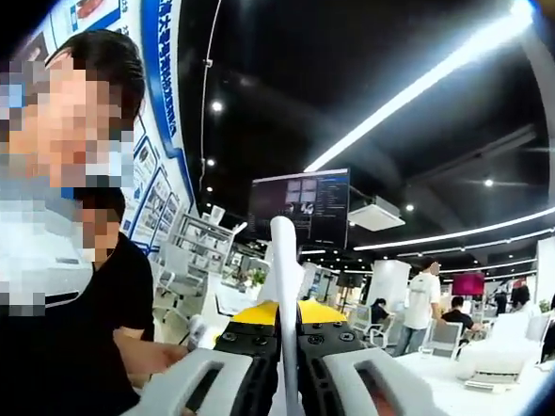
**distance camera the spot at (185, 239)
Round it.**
169 in.

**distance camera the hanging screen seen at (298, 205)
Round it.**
37 in.

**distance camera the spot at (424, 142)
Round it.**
73 in.

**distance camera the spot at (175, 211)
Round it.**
151 in.

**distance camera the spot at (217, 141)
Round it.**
125 in.

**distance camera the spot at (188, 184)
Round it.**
163 in.

